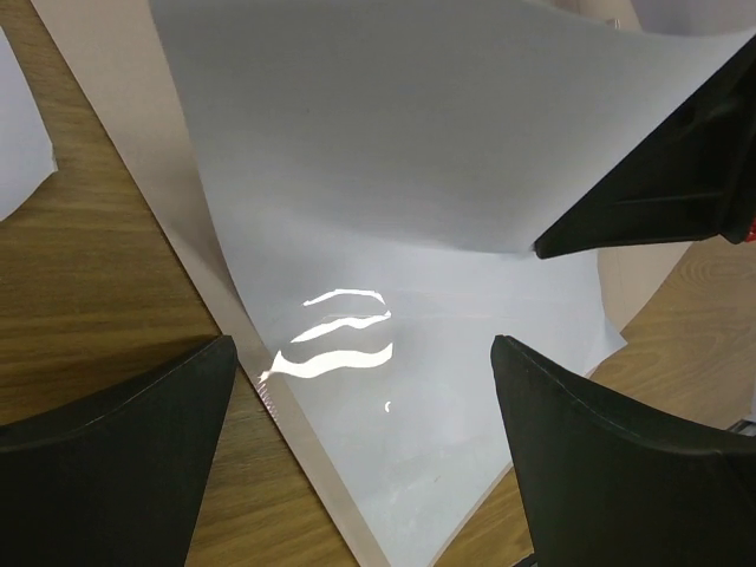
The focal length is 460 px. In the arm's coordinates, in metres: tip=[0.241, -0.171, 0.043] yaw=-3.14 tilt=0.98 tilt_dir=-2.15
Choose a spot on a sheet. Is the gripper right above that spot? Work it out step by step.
Sheet: pixel (27, 162)
Spot straight below the gripper: (311, 332)
Gap right in the image ≈ -0.082 m
Gap up in the image ≈ 0.052 m
Image right, in the arm's axes = (cos(yaw), sin(yaw)) = (cos(-3.14), sin(-3.14)) = (-1.000, -0.002)
Image up, in the arm's axes = (-sin(yaw), cos(yaw)) = (0.002, -1.000)
Move = gap right * image right + gap up * image up = -0.082 * (-1.000, -0.002) + 0.052 * (0.002, -1.000) = (0.082, -0.052) m
Goal = tip + move = (0.241, -0.171) + (0.082, -0.052) = (0.323, -0.223) m
Length of the move = sqrt(0.082^2 + (-0.052)^2) = 0.097 m
Lined up (within 0.02 m)? 0.097 >= 0.02, so no
